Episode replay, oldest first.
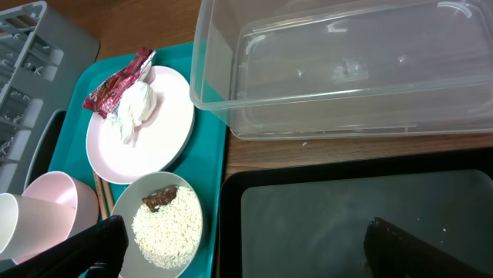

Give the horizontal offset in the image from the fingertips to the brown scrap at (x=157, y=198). left 4.1 inches
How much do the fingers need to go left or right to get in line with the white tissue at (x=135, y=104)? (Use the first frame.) left 6.1 inches
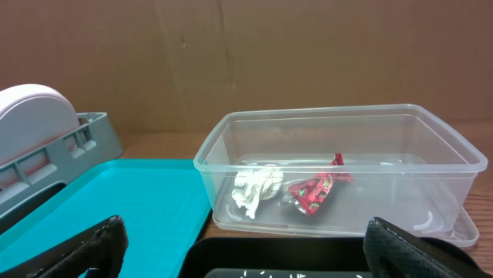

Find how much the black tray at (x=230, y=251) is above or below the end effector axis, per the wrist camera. down 6.3 inches
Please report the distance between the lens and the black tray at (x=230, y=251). roughly 11.0 inches
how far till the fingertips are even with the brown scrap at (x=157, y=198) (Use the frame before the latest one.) roughly 6.6 inches
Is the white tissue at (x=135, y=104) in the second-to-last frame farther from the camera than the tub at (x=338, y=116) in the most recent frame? nope
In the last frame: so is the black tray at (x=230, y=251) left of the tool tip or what yep
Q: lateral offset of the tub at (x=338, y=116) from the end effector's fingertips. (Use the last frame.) right 6.1 inches
